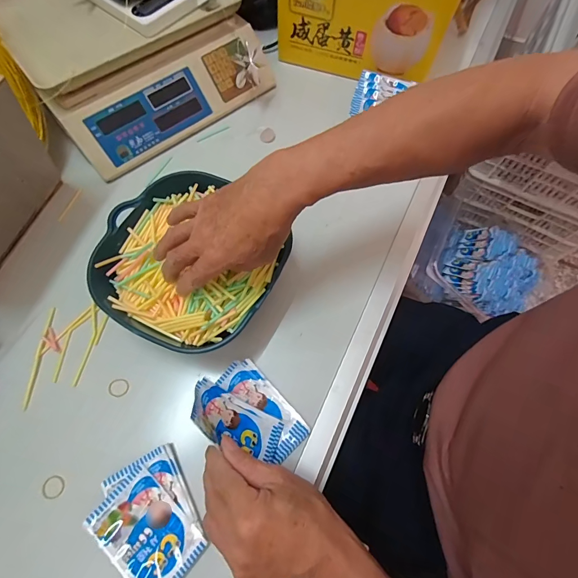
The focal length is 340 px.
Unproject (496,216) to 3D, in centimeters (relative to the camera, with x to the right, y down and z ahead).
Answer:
(66.2, -23.5, 110.3)

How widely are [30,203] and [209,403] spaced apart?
37.2 centimetres

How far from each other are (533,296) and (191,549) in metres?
1.262

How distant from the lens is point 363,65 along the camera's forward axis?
0.574 meters

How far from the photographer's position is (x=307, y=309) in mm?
446

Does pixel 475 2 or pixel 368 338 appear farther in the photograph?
pixel 475 2

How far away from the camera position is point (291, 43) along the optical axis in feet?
1.912

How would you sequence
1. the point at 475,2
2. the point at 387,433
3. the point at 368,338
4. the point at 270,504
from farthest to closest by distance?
the point at 475,2 → the point at 387,433 → the point at 368,338 → the point at 270,504

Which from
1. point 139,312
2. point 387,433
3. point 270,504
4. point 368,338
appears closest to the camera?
point 270,504

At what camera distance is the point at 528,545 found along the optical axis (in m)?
0.213

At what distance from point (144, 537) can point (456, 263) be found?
102.7 centimetres

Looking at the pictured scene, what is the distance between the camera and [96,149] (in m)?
0.490

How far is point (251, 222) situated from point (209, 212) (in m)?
0.049

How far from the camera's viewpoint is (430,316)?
1.800 feet

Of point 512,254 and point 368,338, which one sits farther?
point 512,254

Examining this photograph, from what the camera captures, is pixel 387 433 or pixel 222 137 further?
pixel 222 137

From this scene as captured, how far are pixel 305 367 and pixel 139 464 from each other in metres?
0.206

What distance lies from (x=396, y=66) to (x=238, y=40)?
0.261 meters

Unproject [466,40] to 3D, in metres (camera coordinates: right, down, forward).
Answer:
(0.356, -0.500, 0.674)

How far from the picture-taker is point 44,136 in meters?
0.467

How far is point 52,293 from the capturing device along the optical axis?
458 millimetres

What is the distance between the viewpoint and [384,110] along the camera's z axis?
0.910 ft

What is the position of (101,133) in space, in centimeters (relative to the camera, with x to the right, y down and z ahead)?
(-27.3, -22.6, 48.4)
